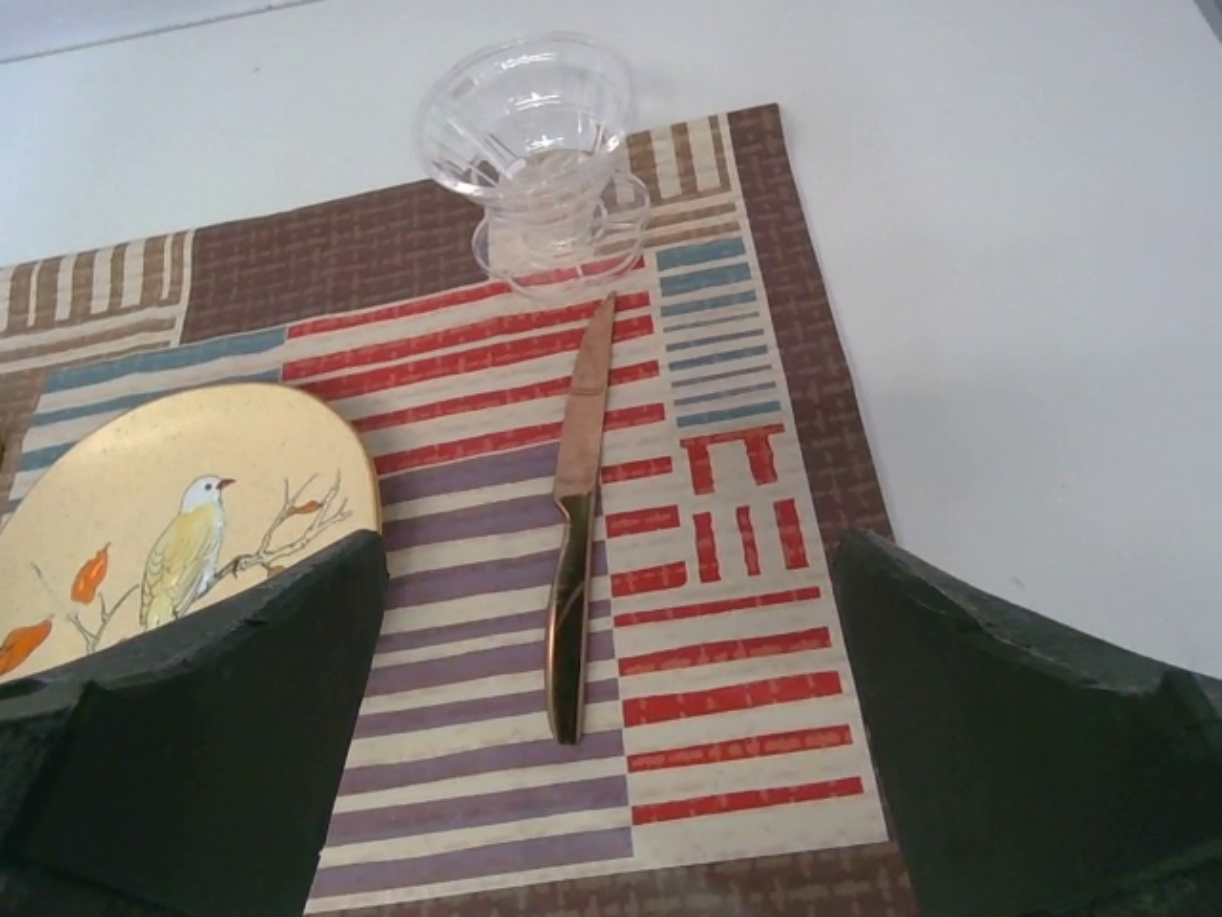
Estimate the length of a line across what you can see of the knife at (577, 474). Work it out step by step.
True size ~ 19.8 cm
Opposite edges: (557, 741), (590, 320)
Size in pixels = sqrt((590 - 557)**2 + (741 - 320)**2) = 422 px
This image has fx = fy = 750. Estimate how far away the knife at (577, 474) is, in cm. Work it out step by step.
Depth = focal length * true size / size in pixels = 750 * 19.8 / 422 = 35.2 cm
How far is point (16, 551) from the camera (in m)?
0.347
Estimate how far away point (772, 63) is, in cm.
44.0
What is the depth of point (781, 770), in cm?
27.1
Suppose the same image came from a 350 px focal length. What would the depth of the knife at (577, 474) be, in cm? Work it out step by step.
Depth = focal length * true size / size in pixels = 350 * 19.8 / 422 = 16.4 cm
